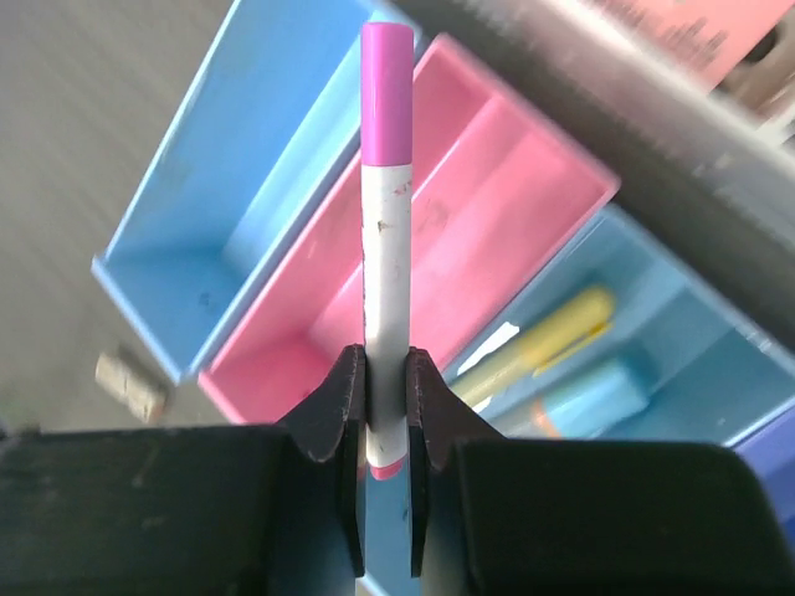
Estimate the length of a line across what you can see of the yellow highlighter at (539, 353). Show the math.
Physical size: about 1.8 cm
Edges: (525, 332), (549, 368)
Apparent size = sqrt((549 - 525)^2 + (368 - 332)^2) = 43 px
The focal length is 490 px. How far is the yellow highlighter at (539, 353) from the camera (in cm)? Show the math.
Depth = focal length * physical size / apparent size = 490 * 1.8 / 43 = 20.5 cm
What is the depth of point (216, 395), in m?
0.208
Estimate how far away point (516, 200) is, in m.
0.217
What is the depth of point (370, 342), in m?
0.130
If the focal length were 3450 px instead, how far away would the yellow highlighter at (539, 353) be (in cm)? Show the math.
Depth = focal length * physical size / apparent size = 3450 * 1.8 / 43 = 144.4 cm
